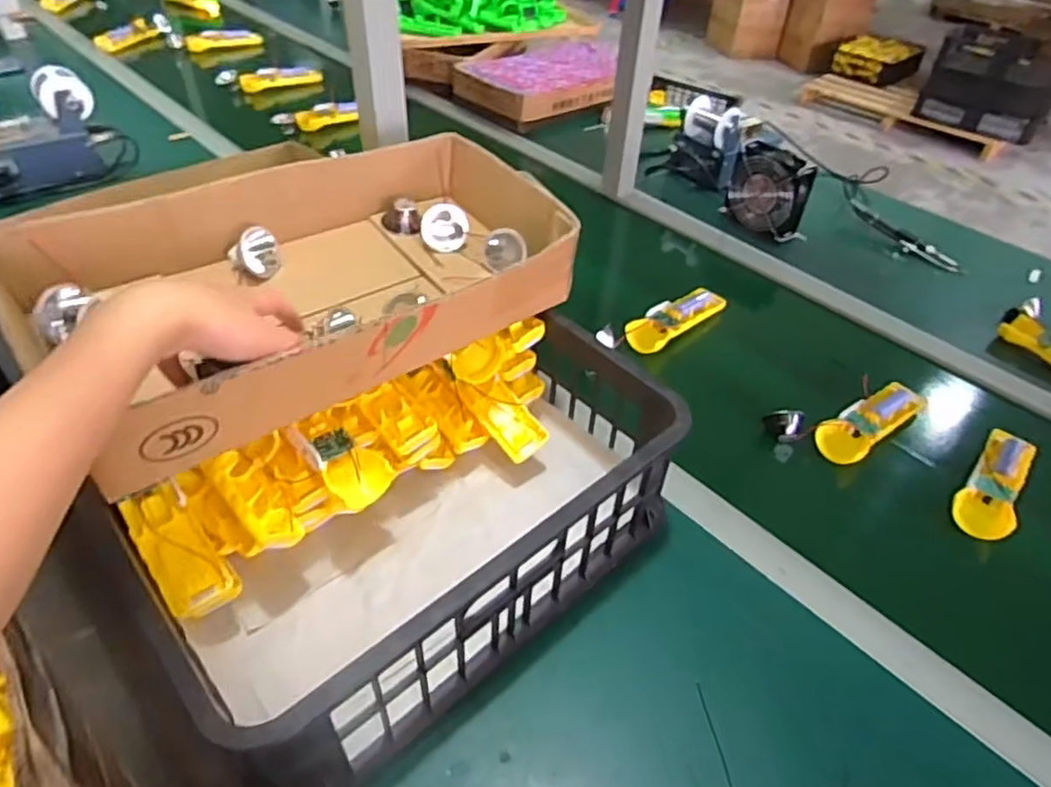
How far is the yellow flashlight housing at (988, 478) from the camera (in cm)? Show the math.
Opposite edges: (1021, 438), (971, 538)
Actual size ≈ 11.5 cm
Apparent size = √((1021 − 971)² + (538 − 438)²) = 112 px
Focal length ≈ 670 px
Distance = focal length × actual size ÷ apparent size = 670 × 11.5 ÷ 112 = 68.8 cm
